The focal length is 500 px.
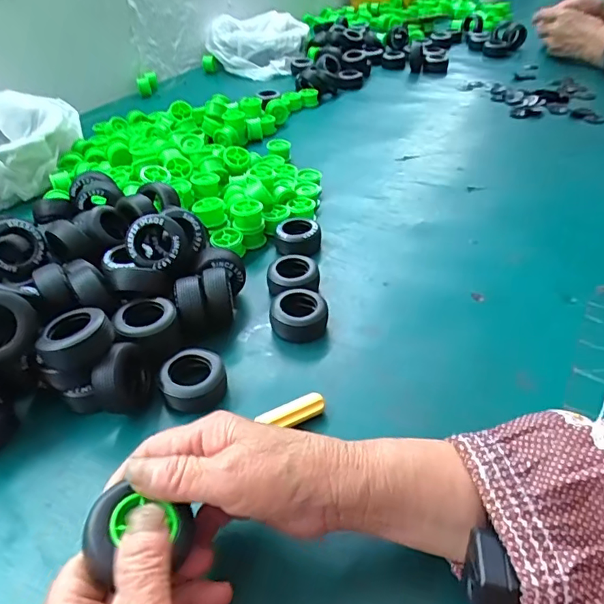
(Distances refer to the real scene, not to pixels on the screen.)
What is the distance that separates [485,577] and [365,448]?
0.247 feet

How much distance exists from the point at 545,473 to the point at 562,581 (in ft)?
0.145

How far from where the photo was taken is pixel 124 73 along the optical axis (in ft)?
3.364

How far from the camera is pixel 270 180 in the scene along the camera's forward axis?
574 mm

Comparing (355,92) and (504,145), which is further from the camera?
(355,92)

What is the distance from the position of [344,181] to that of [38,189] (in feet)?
1.287

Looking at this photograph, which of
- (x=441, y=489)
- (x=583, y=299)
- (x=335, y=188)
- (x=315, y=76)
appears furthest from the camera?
(x=315, y=76)

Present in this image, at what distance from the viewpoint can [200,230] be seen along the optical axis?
0.452 m

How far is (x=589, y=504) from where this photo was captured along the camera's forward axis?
224 millimetres

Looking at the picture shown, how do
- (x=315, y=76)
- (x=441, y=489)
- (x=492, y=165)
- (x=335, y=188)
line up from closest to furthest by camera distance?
(x=441, y=489)
(x=335, y=188)
(x=492, y=165)
(x=315, y=76)

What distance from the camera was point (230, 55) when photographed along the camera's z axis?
1.063 m

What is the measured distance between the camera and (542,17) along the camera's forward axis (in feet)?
3.620

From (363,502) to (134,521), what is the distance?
0.106 m

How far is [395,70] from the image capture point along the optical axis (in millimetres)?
1067

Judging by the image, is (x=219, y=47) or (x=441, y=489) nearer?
(x=441, y=489)

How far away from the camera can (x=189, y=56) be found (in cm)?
109.1

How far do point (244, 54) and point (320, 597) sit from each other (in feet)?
3.409

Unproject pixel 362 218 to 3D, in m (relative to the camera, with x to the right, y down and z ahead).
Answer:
(0.070, -0.097, 0.585)

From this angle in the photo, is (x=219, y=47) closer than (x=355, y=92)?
No

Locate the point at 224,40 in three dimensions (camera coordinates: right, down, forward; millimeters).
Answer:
(-163, -552, 1063)

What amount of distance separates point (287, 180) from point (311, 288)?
221mm

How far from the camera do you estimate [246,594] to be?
276mm

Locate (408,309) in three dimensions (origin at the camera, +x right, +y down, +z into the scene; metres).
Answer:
(0.096, 0.006, 0.456)
